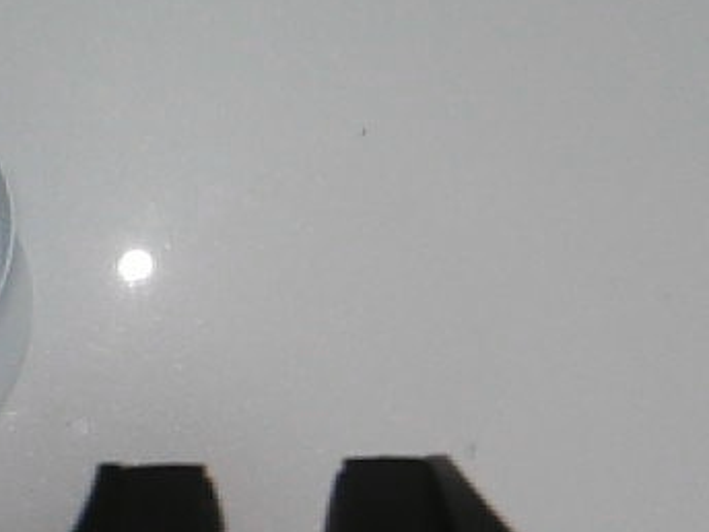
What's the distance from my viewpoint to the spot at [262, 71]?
0.467 meters
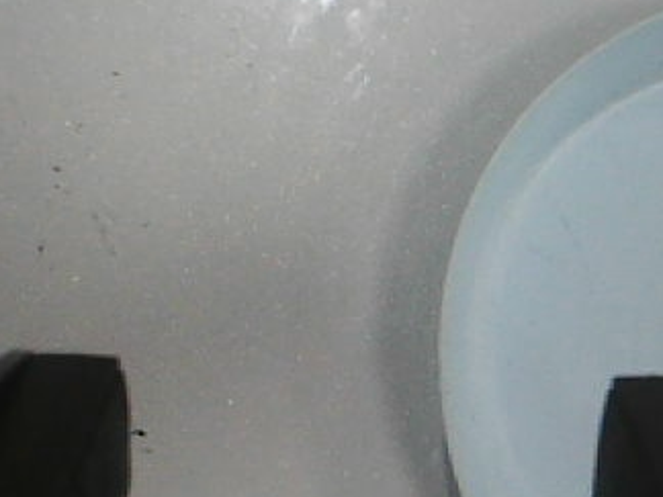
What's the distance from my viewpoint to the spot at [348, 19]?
0.274 meters
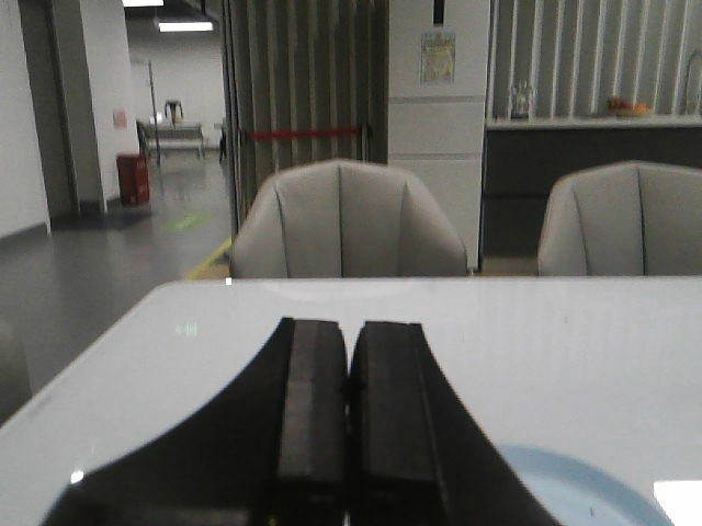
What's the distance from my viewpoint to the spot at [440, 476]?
0.072 meters
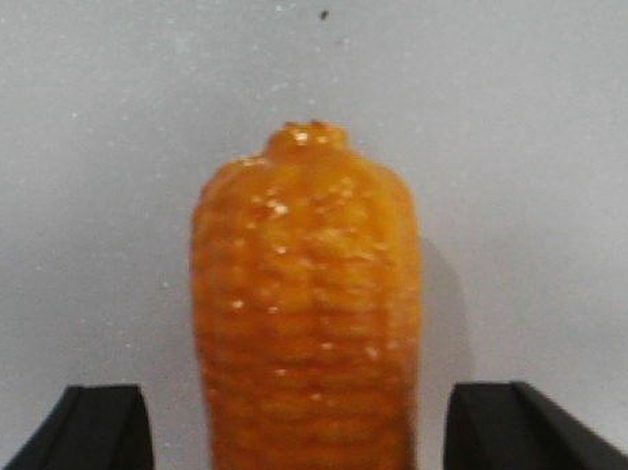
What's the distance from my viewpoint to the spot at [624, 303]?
0.152 meters
